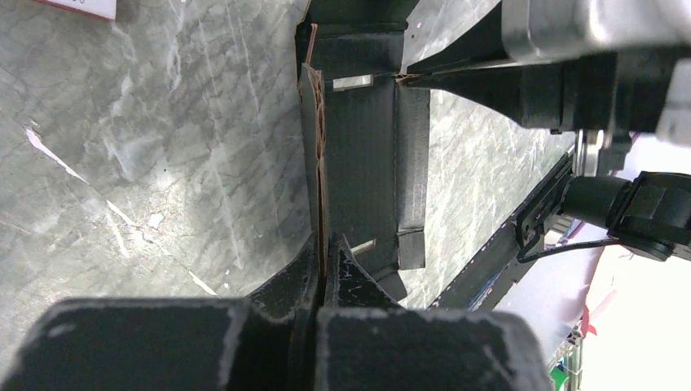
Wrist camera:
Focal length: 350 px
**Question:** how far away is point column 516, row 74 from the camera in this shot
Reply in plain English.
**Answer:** Looking through the camera, point column 516, row 74 is about 5.3 in away.

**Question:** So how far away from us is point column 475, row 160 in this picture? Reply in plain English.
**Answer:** The distance between the lens and point column 475, row 160 is 12.8 in.

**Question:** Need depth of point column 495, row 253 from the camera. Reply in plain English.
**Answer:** The distance between the camera and point column 495, row 253 comes out to 16.2 in.

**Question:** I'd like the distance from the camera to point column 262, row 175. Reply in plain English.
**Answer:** Along the camera's viewing axis, point column 262, row 175 is 8.1 in out.

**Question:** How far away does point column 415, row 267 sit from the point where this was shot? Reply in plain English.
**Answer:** The camera is separated from point column 415, row 267 by 12.0 in.

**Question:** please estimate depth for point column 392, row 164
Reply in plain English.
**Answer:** From the look of it, point column 392, row 164 is 10.1 in from the camera.

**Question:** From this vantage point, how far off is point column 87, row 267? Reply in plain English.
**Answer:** In this image, the depth of point column 87, row 267 is roughly 6.6 in.

